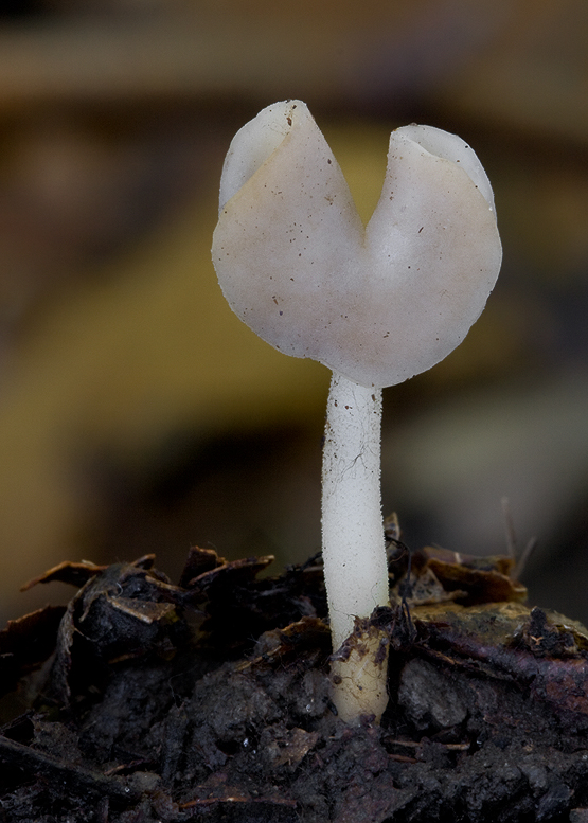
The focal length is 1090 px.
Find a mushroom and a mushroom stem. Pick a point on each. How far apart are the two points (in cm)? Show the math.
Mushroom: pixel (353, 321), depth ≈ 7.7 cm
Mushroom stem: pixel (354, 543), depth ≈ 8.7 cm
Offset across the image ≈ 1.7 cm
Depth offset = 8.7 - 7.7 = 1.0 cm
Straight-line distance = √(offset across the image² + depth offset²) = √(1.7² + 1.0²) = 2.0 cm
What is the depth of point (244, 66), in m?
0.12
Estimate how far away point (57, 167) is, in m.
0.12
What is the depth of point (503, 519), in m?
0.13
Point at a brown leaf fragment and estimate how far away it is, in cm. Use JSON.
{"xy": [476, 576], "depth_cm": 10.3}
